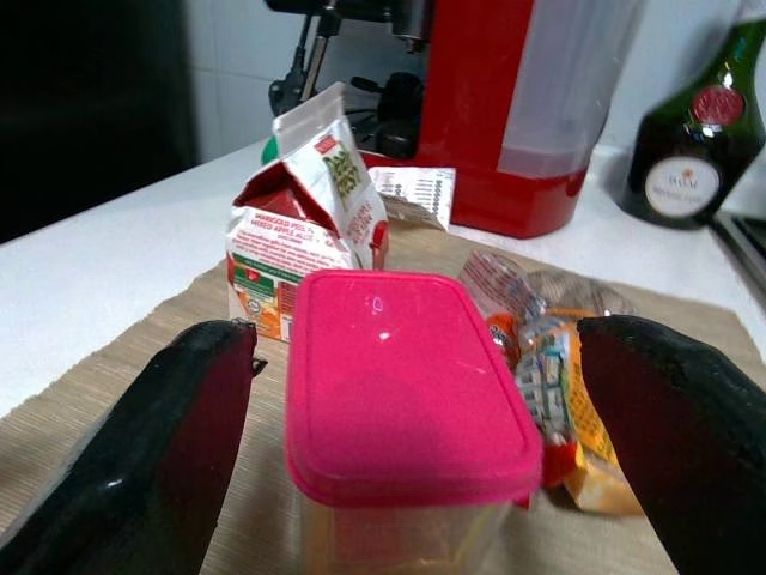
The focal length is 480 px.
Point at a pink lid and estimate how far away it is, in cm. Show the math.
Position in the image: (408, 413)
Opposite edges: (287, 388), (516, 388)
Size in the image = 516 - 287 = 229 px
Physical size ≈ 6.3 cm
Depth = focal length · physical size / size in the image = 480 · 6.3 / 229 = 13.2 cm
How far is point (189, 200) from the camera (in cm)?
38.9
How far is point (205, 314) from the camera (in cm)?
25.5
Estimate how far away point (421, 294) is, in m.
0.171
